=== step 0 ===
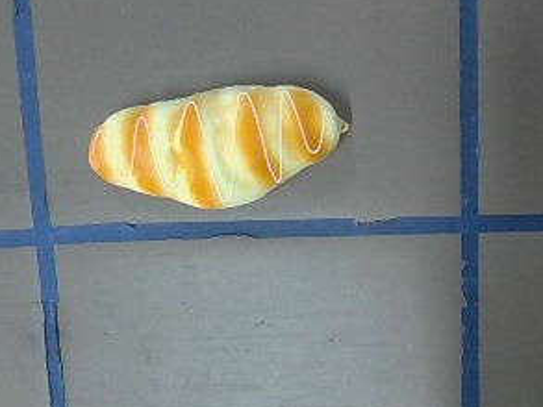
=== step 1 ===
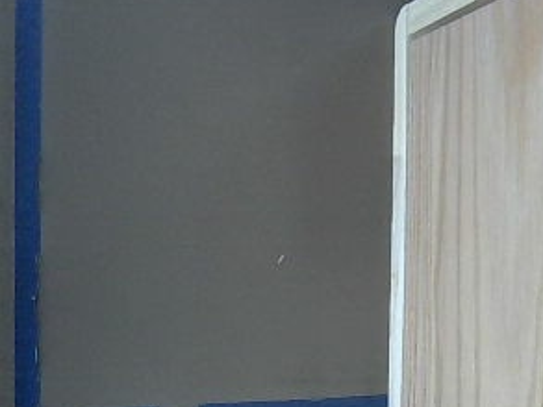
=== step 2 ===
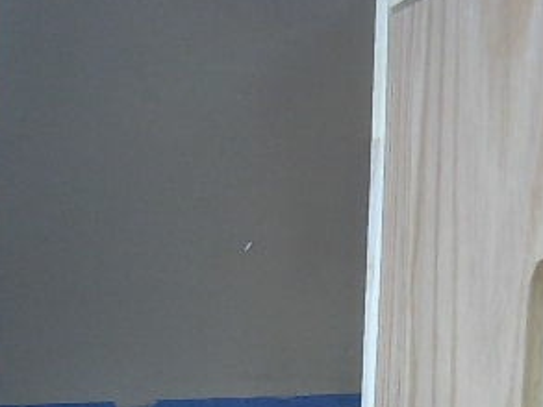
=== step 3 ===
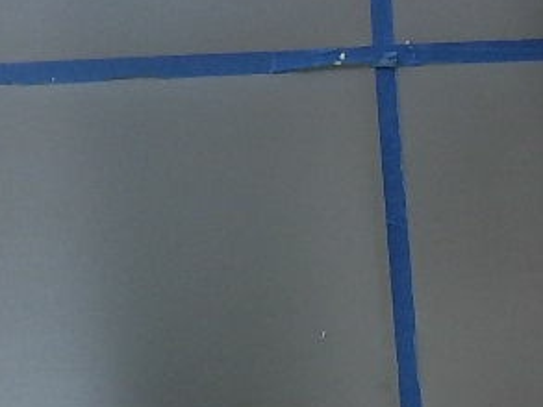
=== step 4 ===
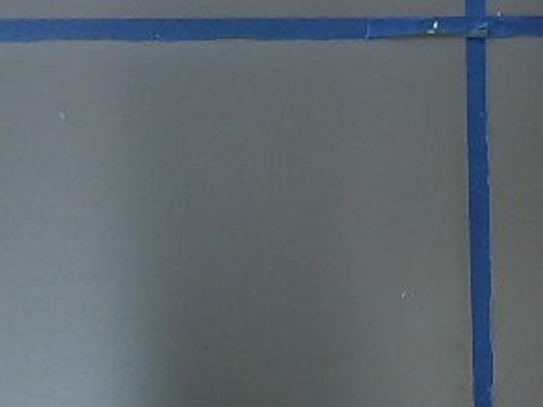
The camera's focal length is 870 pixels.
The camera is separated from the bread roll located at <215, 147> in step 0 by 45.2 cm.
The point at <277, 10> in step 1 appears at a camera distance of 39.2 cm.
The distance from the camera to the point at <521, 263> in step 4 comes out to 39.1 cm.
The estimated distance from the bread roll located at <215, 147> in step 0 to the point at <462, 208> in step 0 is 13.8 cm.
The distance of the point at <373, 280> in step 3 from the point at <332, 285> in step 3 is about 1.8 cm.
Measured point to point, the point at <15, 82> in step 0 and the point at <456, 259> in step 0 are 26.3 cm apart.
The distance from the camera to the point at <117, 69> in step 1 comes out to 37.9 cm.
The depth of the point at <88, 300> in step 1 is 37.7 cm.
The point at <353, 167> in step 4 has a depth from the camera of 39.2 cm.
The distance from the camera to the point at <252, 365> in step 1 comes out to 39.1 cm.
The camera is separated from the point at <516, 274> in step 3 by 38.2 cm.
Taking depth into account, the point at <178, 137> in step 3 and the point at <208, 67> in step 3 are 3.3 cm apart.
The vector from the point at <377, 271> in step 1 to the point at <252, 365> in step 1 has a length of 7.2 cm.
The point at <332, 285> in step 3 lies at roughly 38.0 cm from the camera.
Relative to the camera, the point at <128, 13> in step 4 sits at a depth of 39.3 cm.
